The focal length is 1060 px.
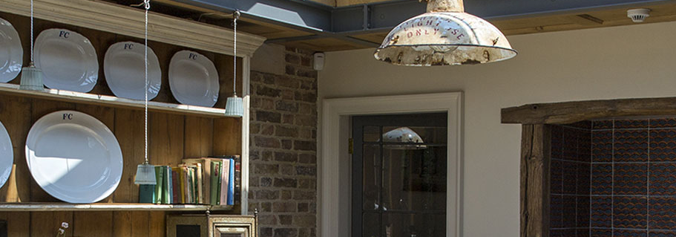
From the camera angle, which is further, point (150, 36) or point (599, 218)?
point (599, 218)

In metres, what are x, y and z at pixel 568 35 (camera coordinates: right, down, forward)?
(1.30, -0.47, 6.18)

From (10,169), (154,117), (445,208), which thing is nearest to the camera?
(10,169)

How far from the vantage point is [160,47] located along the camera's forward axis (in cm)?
562

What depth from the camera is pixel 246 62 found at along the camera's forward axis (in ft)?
18.9

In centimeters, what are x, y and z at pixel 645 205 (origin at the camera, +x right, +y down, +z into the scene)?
(198, 56, 704)

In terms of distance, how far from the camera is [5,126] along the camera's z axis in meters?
4.78

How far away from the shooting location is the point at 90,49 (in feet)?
16.8

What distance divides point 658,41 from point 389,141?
1.77 m

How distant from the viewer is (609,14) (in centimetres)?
541

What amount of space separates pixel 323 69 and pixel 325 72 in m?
0.03

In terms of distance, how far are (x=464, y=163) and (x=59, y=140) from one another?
8.43 ft

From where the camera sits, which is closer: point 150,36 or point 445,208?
point 150,36

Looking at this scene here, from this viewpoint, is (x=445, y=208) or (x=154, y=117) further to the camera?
(x=445, y=208)

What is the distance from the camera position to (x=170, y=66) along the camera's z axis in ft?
18.2

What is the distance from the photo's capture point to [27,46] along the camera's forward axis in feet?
15.9

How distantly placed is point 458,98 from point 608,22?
104 centimetres

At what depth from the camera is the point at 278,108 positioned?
21.4 ft

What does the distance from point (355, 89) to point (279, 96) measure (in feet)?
1.79

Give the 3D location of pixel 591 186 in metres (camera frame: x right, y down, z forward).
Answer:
(1.68, 0.46, 7.22)

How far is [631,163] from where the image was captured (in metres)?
7.10

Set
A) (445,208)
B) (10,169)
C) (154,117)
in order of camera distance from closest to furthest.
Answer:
(10,169) → (154,117) → (445,208)

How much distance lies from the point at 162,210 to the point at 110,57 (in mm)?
851
